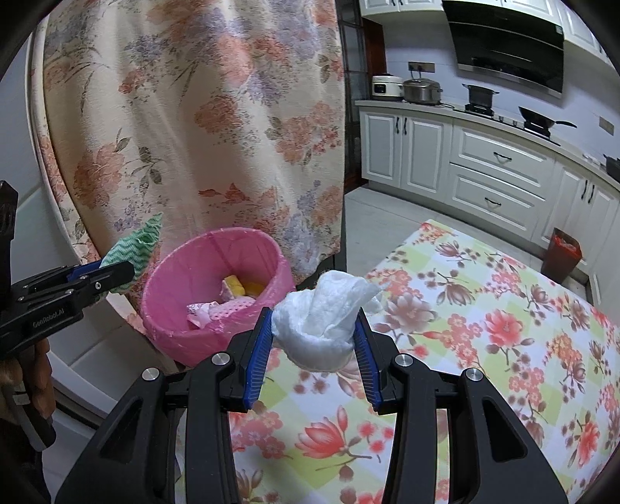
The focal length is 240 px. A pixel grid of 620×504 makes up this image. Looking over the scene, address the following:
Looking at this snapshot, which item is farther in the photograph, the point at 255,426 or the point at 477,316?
the point at 477,316

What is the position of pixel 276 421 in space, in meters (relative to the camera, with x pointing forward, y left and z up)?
(0.229, 0.040, -0.193)

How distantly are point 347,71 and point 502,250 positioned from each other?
1869 mm

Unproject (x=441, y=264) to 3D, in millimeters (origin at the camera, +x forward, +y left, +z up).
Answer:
(393, -239, -16)

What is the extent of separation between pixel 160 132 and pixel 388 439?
0.54 meters

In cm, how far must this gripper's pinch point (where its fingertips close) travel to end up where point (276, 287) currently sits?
16.6

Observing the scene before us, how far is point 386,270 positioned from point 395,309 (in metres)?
0.09

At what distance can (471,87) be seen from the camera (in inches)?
41.80

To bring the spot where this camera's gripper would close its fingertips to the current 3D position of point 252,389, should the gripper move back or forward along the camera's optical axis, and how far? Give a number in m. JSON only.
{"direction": "back", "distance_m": 0.058}

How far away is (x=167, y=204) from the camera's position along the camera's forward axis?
1.207 feet

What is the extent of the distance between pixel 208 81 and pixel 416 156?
1613 millimetres

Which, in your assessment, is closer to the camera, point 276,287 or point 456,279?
point 276,287

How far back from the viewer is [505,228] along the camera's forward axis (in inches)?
48.76

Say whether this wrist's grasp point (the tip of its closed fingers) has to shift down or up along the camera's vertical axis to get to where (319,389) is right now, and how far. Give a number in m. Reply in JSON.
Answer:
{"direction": "down", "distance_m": 0.124}

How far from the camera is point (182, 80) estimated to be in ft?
0.91

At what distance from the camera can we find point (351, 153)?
2051 millimetres

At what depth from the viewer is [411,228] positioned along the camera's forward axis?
152.8cm

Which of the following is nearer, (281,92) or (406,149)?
(281,92)

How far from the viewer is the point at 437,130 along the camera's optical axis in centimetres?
128.5

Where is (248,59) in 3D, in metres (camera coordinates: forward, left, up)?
(0.324, 0.119, 0.370)

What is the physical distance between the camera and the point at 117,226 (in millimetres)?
280

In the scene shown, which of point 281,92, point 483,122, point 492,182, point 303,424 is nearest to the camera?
point 303,424

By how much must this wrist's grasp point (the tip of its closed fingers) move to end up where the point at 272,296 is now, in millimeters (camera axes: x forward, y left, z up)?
(148, 47, -11)

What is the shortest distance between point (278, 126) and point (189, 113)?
0.19m

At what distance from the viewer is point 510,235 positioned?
4.049 ft

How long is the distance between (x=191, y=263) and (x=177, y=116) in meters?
0.27

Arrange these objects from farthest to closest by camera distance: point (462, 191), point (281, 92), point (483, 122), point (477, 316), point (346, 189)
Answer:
1. point (346, 189)
2. point (462, 191)
3. point (483, 122)
4. point (281, 92)
5. point (477, 316)
